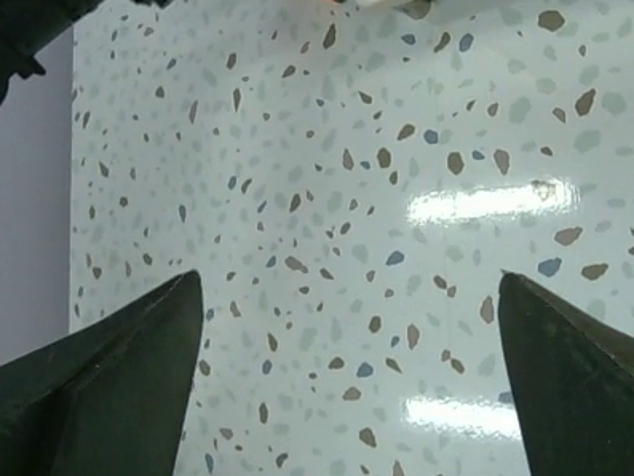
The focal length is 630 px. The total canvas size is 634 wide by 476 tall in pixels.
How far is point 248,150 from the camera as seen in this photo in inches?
26.13

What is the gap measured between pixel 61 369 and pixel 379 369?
0.474m

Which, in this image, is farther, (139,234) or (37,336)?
(37,336)

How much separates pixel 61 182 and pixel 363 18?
0.572m

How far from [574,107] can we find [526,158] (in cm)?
5.0

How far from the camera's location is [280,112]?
2.088ft

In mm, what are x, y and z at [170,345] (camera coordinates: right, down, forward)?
(-28, 21, 125)

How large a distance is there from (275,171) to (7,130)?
47.3cm

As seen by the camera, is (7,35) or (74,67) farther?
(74,67)

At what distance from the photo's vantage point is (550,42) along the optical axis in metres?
0.453

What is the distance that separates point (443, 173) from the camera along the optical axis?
511mm

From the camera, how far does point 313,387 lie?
0.594m

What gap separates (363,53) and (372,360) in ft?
0.906

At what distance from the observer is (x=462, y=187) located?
0.499 metres

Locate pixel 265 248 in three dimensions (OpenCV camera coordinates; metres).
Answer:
(-0.051, 0.010, 0.642)

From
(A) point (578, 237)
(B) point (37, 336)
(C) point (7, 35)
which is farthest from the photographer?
(B) point (37, 336)

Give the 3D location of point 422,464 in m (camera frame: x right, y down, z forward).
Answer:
(0.086, 0.184, 0.515)

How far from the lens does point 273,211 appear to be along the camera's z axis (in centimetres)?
63.7

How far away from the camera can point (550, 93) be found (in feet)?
1.484

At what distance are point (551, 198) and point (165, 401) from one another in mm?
389

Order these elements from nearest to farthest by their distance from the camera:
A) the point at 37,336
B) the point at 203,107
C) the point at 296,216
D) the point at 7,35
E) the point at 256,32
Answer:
the point at 7,35
the point at 296,216
the point at 256,32
the point at 203,107
the point at 37,336

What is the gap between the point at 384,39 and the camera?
55.4 cm

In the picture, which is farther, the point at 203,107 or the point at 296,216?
the point at 203,107
